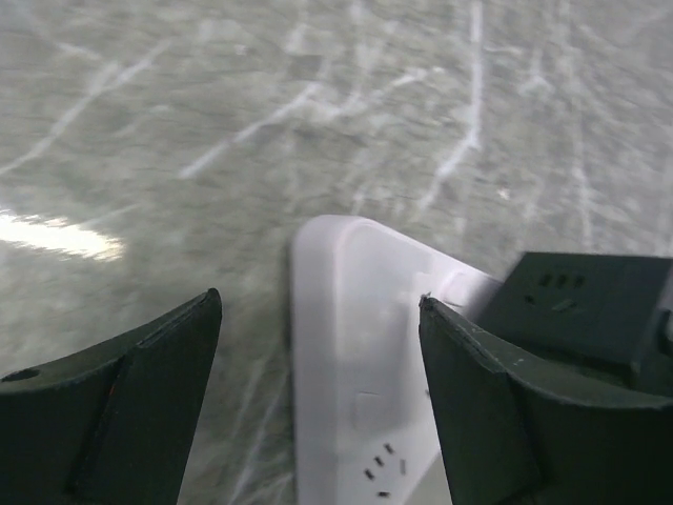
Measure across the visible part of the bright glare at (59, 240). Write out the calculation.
Real size ≈ 1.3 cm
Edge pixels: (57, 254), (63, 218)
Size in pixels = √((63 - 57)² + (254 - 218)²) = 36 px
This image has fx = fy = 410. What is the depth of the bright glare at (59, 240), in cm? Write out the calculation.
Distance = focal length × real size / size in pixels = 410 × 1.3 / 36 = 14.8 cm
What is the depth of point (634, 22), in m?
0.366
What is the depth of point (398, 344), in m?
0.167
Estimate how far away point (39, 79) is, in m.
0.149
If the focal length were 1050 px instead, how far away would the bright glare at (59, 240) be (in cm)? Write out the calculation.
Distance = focal length × real size / size in pixels = 1050 × 1.3 / 36 = 37.9 cm
